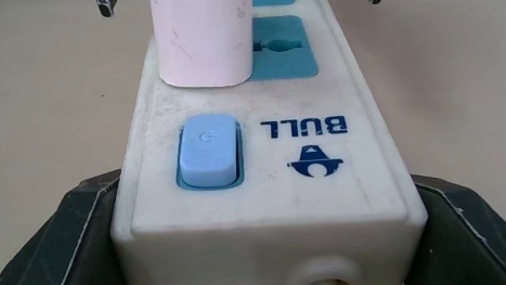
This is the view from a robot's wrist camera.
To fit around the blue switch, the fingers should spread 11mm.
The camera is separated from the strip by 79mm.
Measured in 3D, the distance from the strip to the blue switch is 11mm.
